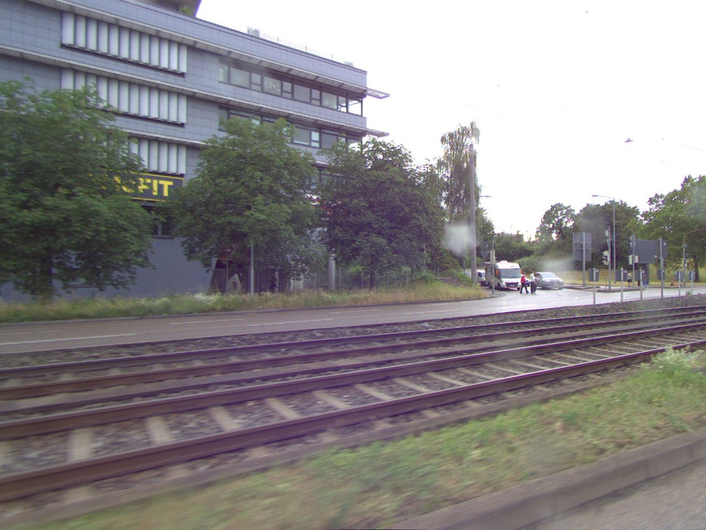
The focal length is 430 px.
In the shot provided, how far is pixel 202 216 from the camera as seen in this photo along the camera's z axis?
77.1 feet

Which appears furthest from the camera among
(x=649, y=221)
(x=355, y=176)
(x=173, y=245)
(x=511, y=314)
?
(x=649, y=221)

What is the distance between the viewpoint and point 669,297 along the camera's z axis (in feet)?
65.3

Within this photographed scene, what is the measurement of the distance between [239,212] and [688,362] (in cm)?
2004

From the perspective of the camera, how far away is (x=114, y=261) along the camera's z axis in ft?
64.4

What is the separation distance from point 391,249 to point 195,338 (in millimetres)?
18223

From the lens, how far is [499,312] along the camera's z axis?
44.8ft

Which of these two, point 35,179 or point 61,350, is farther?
point 35,179

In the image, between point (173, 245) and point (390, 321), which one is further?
point (173, 245)

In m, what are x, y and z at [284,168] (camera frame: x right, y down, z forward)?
(-3.71, -5.11, 24.23)

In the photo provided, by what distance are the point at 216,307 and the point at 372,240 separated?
1021cm

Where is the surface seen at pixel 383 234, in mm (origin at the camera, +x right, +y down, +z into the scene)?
(1884, -1772, 25982)

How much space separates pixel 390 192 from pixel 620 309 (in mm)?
14405

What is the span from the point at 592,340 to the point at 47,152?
19952mm

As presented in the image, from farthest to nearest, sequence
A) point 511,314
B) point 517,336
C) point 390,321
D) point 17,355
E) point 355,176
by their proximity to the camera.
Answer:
1. point 355,176
2. point 511,314
3. point 390,321
4. point 517,336
5. point 17,355

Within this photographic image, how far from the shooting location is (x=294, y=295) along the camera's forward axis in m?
21.6

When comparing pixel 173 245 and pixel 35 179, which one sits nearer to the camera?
pixel 35 179

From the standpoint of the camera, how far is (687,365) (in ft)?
17.2

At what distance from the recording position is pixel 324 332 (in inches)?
405

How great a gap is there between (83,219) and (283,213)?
8.52m

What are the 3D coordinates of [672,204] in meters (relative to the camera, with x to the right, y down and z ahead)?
(50.12, -9.15, 65.16)

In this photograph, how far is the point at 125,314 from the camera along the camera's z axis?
57.3 ft

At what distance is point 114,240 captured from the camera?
60.8ft
